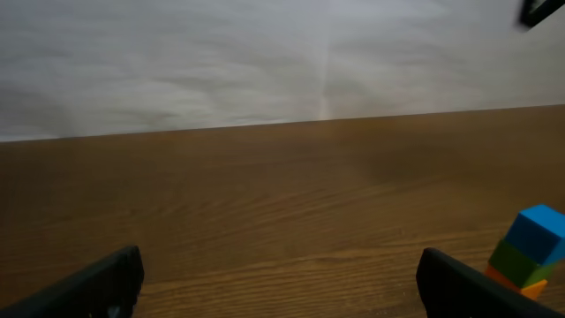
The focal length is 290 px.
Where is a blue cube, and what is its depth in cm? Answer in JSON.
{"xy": [536, 233], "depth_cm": 20.3}
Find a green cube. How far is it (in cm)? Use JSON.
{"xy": [516, 266], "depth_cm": 21.5}
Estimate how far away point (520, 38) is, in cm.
68.0
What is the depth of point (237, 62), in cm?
57.9
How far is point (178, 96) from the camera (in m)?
0.59
